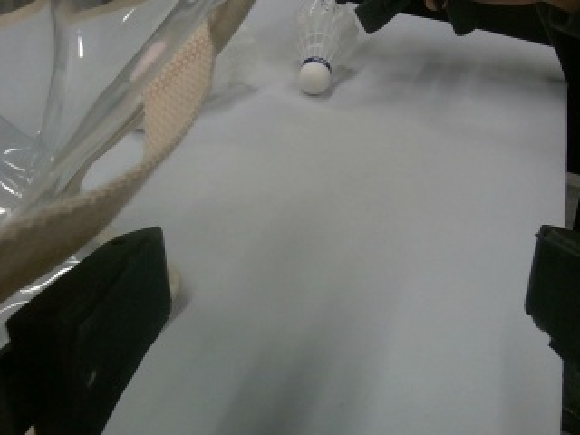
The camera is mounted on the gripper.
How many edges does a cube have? A cube has twelve edges.
In this picture, how far from the camera is the banded shuttlecock at pixel (318,40)? 0.328 m
Estimate the distance between the camera and the spot at pixel (488,51). 0.443 m
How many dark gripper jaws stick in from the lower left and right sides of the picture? There are two dark gripper jaws.
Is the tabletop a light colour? Yes, the tabletop is a pale white or light grey.
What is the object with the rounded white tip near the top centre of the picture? It is a shuttlecock.
